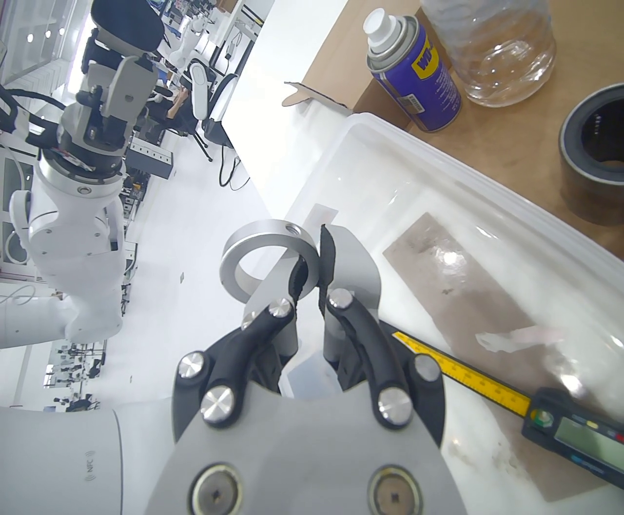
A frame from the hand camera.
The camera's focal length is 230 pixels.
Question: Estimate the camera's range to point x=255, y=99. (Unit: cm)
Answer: approx. 58.3 centimeters

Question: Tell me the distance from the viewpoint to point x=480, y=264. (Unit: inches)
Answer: approx. 7.0 inches

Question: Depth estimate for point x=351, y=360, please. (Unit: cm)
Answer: approx. 8.0 centimeters

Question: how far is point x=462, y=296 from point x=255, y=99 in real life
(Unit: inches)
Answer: approx. 25.0 inches

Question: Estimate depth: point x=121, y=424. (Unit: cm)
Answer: approx. 34.0 centimeters

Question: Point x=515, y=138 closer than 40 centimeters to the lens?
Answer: yep

